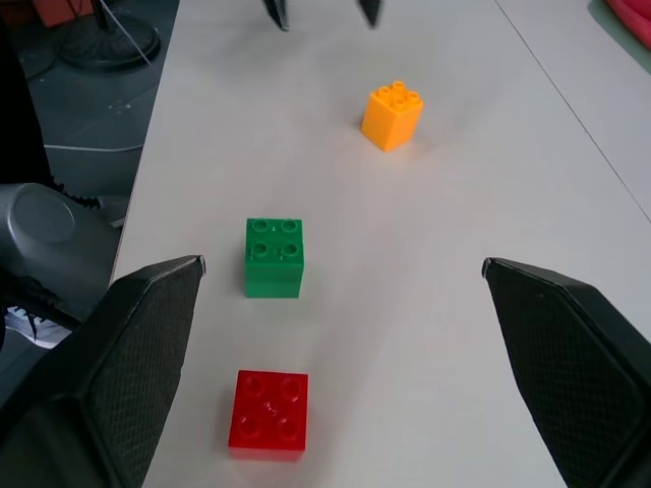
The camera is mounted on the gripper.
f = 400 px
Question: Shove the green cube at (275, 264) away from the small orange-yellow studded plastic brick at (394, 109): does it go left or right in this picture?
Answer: left

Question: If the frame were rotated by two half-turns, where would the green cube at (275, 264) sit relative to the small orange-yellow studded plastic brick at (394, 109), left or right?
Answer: left

